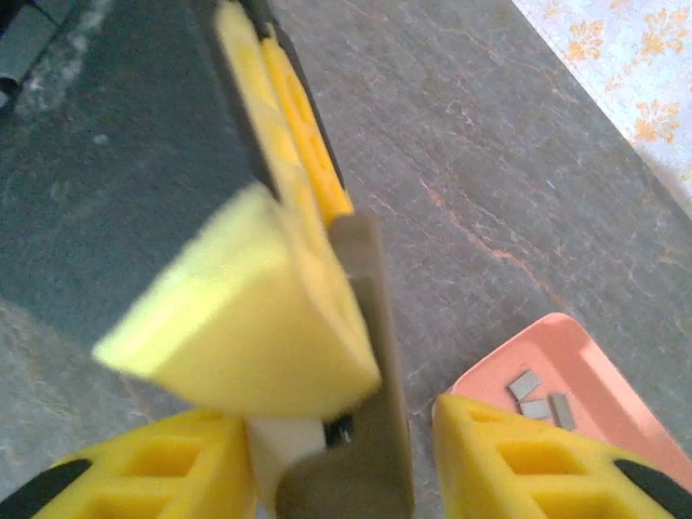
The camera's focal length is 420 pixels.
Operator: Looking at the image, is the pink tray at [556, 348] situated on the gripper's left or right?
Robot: Right.
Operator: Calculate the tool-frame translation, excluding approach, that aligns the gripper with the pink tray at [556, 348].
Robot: Right: 15.9 cm, down: 13.4 cm.
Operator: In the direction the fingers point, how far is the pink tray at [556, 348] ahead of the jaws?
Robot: About 19.3 cm.
